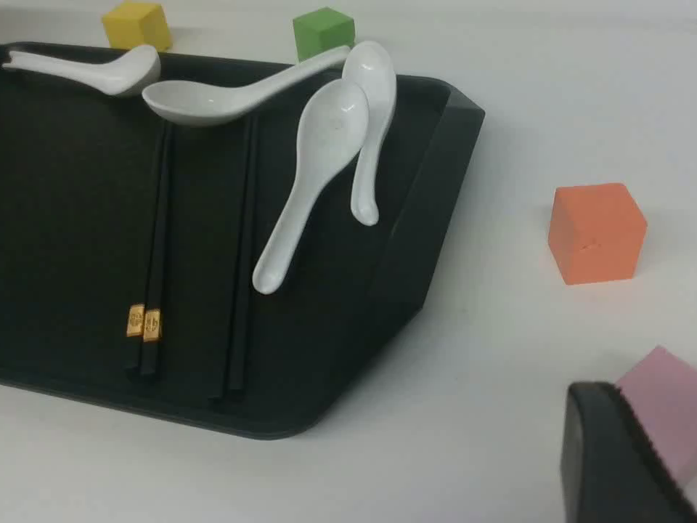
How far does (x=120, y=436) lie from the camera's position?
0.274 metres

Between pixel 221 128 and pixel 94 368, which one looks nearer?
pixel 94 368

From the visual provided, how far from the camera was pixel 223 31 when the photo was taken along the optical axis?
58.4 centimetres

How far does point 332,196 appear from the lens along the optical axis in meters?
0.378

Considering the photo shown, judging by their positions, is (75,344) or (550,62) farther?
(550,62)

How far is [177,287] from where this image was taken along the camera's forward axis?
1.089 ft

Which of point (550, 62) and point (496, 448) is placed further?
point (550, 62)

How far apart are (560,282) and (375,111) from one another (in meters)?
0.165

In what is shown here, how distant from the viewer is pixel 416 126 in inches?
16.97

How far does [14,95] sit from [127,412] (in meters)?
0.327

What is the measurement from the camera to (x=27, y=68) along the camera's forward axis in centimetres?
51.7

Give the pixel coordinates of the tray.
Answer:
[32,218]

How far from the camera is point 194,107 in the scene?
1.423ft

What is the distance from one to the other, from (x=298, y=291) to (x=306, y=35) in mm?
258

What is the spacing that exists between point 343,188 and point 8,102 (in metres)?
0.278

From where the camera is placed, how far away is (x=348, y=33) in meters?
0.511

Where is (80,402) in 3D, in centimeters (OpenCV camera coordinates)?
(-11.4, 6.0, 29.0)

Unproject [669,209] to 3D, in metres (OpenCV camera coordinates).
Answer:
(0.176, -0.029, 0.353)
